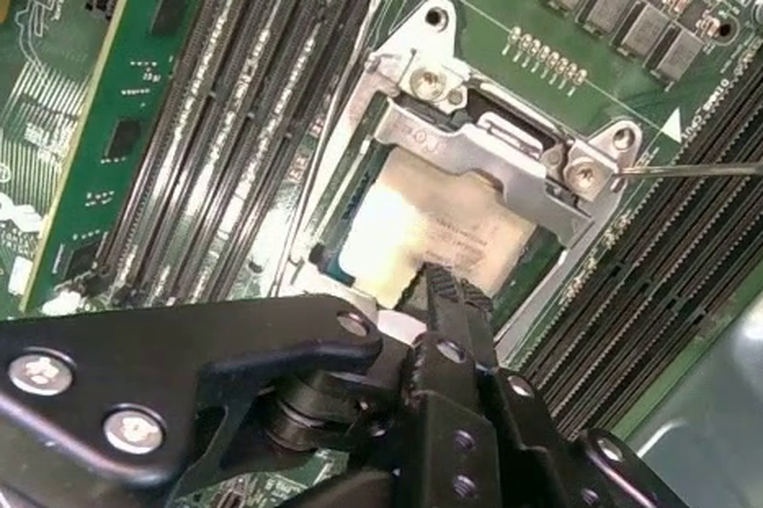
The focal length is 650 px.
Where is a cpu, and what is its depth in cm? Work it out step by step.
Position in the image: (427, 221)
Endpoints: (364, 202), (504, 279)
Size in the image = √((504 - 364)² + (279 - 202)²) = 160 px
Physical size ≈ 4.3 cm
Distance from the camera = focal length · physical size / size in the image = 650 · 4.3 / 160 = 17.5 cm
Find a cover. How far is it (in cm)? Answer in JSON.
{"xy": [492, 129], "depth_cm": 16.1}
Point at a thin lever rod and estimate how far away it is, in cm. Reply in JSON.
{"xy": [762, 169], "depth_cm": 12.1}
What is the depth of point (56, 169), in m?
0.17
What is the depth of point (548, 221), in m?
0.17
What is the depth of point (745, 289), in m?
0.19
